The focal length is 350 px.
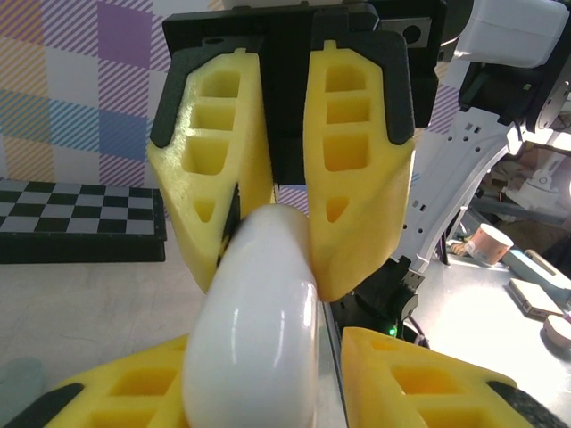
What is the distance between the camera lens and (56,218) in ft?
1.716

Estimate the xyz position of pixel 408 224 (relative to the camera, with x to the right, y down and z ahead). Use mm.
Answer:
(150, 11, 412)

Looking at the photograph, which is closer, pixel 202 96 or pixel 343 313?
pixel 202 96

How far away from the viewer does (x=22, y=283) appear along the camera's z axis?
451 mm

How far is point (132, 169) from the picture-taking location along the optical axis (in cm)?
70.0

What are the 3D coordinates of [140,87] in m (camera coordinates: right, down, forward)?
(-0.253, -0.231, 0.631)

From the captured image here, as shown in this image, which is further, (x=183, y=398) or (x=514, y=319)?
(x=514, y=319)

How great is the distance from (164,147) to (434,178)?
0.381 m

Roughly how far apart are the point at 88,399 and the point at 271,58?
0.347ft

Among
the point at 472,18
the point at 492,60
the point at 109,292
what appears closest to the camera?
the point at 472,18

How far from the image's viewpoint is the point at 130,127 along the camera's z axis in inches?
26.09

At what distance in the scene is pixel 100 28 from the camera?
1.917 ft

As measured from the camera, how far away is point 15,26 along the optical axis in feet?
1.896

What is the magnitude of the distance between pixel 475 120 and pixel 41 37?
0.682 metres

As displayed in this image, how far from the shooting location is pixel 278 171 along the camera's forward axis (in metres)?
0.142

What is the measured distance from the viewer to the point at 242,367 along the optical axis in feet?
0.181

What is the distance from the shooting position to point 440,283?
67.9 cm

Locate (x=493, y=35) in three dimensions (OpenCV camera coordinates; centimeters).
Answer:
(17.2, -14.5, 27.9)

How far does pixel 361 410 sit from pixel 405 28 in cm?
11.9

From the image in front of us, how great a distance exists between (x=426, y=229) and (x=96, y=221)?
1.540ft

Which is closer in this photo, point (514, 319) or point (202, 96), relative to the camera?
point (202, 96)

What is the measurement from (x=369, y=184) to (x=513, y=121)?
385 mm

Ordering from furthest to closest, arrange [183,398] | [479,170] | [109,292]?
1. [109,292]
2. [479,170]
3. [183,398]
